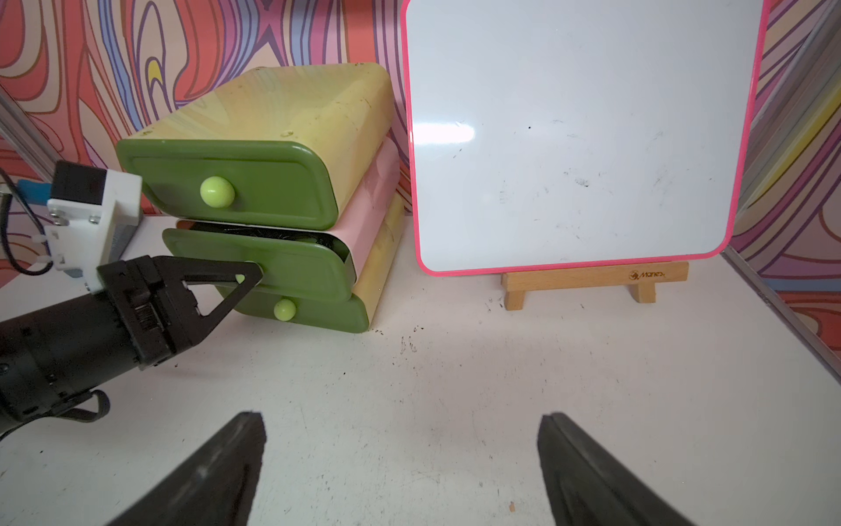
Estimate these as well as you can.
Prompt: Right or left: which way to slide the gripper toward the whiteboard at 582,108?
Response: The whiteboard at 582,108? right.

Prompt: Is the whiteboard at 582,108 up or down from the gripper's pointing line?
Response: Shift up.

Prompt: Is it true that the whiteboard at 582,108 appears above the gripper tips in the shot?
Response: Yes.

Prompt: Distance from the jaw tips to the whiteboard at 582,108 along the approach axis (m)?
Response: 0.279 meters forward.

